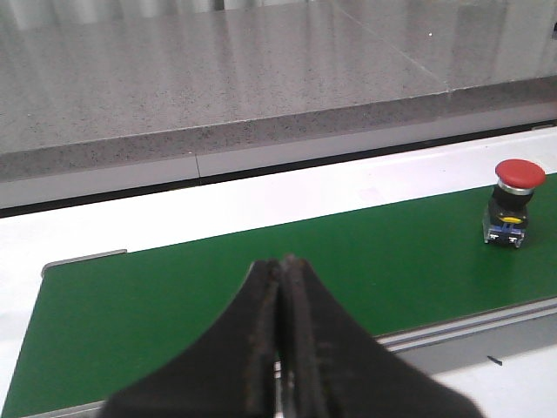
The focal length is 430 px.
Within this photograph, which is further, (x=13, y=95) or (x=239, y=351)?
(x=13, y=95)

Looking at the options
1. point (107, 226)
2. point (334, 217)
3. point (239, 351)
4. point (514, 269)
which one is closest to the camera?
point (239, 351)

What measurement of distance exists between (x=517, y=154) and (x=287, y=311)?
661mm

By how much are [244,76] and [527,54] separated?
46.7 cm

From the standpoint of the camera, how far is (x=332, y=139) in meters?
0.64

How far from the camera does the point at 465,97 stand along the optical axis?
0.62 metres

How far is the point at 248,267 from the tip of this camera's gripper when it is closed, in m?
0.29

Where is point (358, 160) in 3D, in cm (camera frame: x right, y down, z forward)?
(12.2, -4.7, 66.4)

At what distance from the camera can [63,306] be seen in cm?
37.6

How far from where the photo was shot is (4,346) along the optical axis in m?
0.43

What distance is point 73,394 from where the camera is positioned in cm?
31.1

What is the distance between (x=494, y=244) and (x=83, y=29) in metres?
0.96

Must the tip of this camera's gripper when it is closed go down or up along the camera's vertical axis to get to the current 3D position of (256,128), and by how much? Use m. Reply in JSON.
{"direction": "up", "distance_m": 0.121}

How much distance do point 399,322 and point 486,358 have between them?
0.11 metres

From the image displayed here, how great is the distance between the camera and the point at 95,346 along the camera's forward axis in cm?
34.3

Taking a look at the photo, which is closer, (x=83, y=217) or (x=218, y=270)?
(x=218, y=270)

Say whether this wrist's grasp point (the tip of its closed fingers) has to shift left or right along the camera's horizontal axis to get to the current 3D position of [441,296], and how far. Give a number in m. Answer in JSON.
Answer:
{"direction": "right", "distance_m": 0.135}

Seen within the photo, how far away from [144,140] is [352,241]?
0.32 m

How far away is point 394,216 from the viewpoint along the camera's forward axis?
0.45 meters

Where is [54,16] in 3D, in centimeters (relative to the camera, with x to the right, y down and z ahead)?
(-54.0, -41.8, 103.9)

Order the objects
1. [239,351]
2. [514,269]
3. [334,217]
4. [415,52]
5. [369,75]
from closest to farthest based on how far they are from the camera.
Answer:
[239,351] < [514,269] < [334,217] < [369,75] < [415,52]

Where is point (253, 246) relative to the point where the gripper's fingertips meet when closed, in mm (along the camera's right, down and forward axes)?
(-25, 22, 305)

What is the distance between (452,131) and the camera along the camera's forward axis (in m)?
0.67

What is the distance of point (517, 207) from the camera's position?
376 mm

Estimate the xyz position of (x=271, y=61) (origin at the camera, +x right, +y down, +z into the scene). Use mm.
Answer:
(-15, -231, 764)

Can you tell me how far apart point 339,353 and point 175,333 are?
307 mm
